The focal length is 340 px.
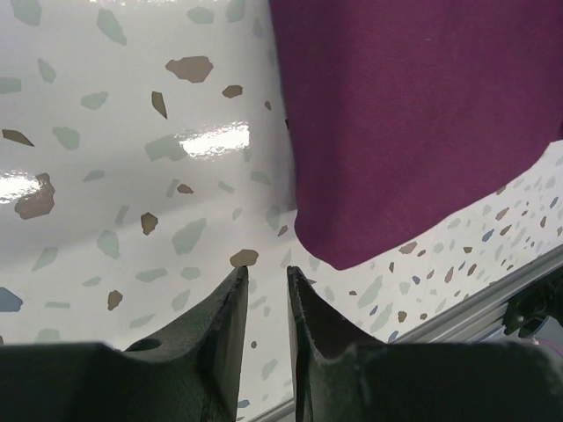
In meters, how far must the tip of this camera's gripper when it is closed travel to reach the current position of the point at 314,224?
0.044

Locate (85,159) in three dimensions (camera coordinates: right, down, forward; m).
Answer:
(-0.090, -0.024, 0.152)

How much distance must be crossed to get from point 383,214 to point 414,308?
214 millimetres

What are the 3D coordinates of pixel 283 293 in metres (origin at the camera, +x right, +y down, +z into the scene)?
(-0.003, 0.057, 0.248)

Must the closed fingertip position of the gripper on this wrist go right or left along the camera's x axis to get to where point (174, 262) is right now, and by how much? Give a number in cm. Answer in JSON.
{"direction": "left", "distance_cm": 5.6}

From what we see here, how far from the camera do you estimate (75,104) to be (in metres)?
0.141

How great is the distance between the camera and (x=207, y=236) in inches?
7.80

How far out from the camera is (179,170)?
174mm

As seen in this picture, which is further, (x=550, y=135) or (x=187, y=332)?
(x=550, y=135)

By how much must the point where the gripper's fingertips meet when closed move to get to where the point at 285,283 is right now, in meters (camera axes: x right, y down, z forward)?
(0.007, 0.025, 0.097)

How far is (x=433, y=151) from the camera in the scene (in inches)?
7.02

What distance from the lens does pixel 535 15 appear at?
0.202m

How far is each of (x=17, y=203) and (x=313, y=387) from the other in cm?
15.0

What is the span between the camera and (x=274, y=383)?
0.289m

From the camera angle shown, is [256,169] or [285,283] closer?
[256,169]

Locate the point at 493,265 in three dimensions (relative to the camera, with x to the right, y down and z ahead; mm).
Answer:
(242, 60, 398)

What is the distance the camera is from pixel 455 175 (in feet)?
0.641

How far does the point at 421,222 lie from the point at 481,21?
11.1cm

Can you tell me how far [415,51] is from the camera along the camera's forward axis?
0.146 m

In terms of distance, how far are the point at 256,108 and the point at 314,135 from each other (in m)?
0.038

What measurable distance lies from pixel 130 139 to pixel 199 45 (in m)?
0.053

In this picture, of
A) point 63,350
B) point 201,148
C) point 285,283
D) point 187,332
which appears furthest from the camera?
point 285,283

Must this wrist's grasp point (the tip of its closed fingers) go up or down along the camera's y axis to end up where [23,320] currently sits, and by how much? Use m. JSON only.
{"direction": "down", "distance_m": 0.028}

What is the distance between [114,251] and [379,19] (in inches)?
6.41

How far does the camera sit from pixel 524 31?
20.3 centimetres

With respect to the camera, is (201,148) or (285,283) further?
(285,283)

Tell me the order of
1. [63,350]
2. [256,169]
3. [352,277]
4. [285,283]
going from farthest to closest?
[352,277], [285,283], [256,169], [63,350]
